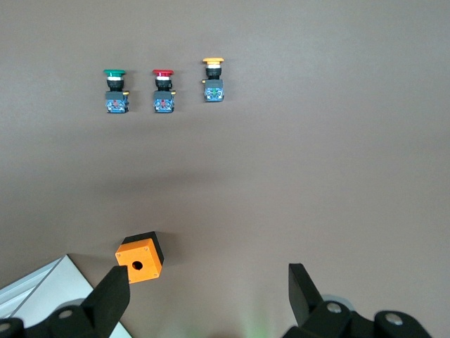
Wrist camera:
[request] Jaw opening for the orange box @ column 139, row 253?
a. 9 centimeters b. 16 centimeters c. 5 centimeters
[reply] a. 9 centimeters
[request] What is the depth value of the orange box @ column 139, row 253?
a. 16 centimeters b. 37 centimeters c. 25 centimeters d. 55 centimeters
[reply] d. 55 centimeters
